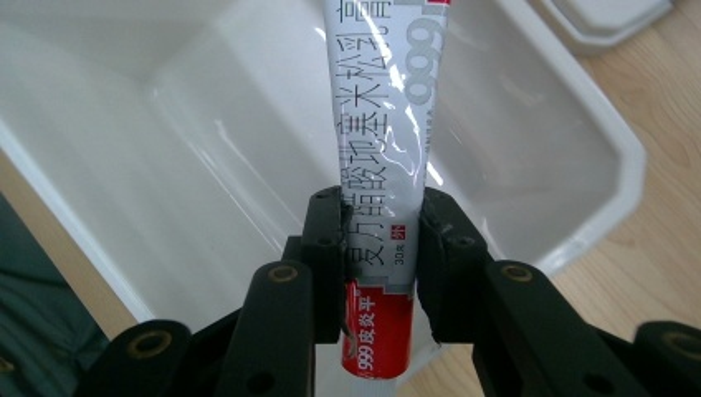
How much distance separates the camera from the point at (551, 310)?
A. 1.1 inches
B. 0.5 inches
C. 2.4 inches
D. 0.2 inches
C
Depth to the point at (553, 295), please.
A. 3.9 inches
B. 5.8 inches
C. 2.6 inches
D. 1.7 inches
C
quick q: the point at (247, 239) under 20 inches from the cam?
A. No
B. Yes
B
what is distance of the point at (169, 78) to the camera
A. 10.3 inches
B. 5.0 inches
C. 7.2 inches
A
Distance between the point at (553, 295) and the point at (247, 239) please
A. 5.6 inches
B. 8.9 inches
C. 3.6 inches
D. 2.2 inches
B
